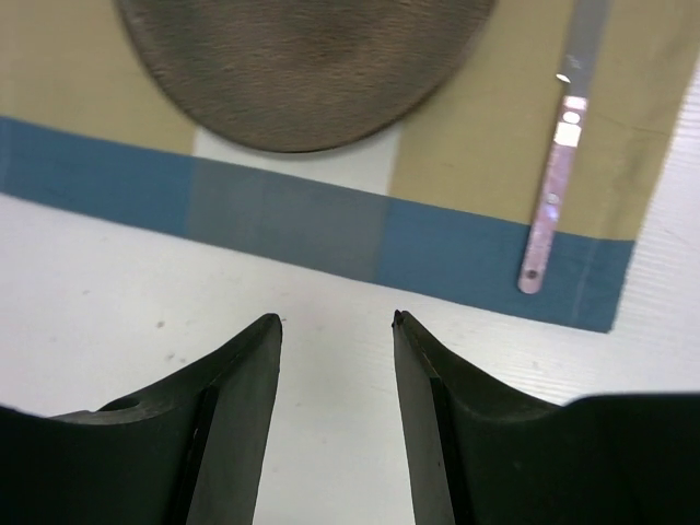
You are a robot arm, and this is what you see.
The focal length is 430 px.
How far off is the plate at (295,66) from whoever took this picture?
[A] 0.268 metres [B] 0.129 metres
[A] 0.268 metres

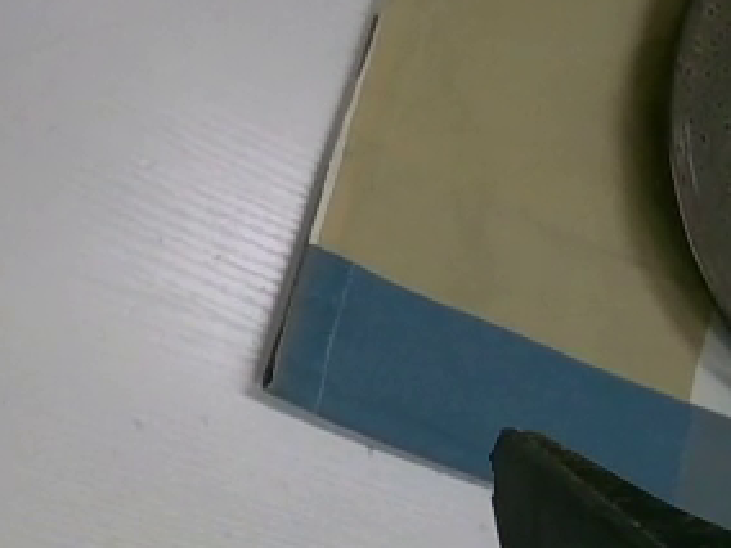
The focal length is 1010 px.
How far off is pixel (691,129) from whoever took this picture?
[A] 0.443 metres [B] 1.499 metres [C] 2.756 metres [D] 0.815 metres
[A] 0.443 metres

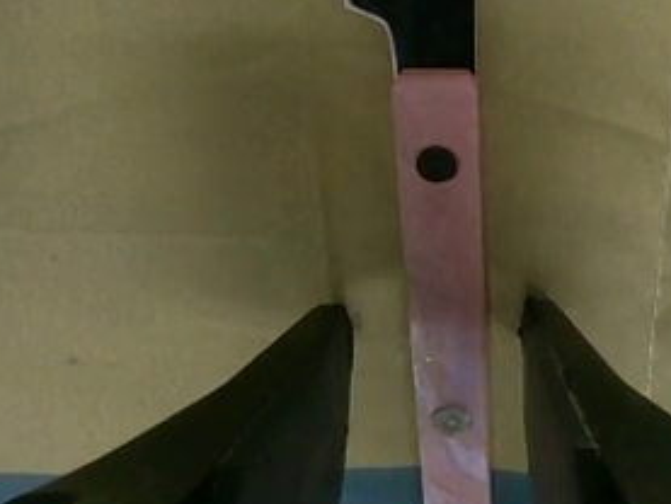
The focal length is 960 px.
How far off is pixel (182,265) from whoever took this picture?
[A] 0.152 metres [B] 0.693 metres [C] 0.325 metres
[A] 0.152 metres

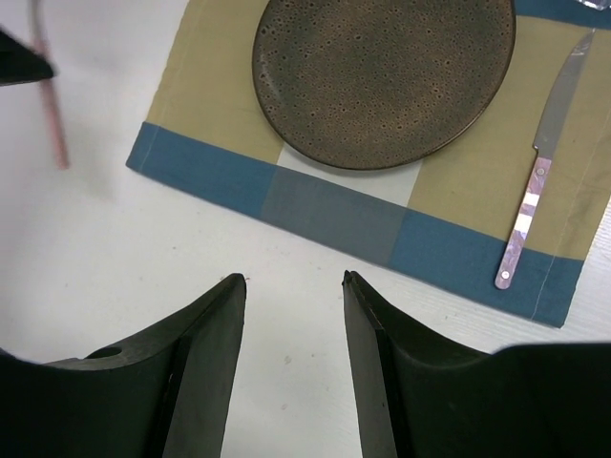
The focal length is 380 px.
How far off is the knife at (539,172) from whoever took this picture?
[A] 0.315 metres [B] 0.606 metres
[A] 0.315 metres

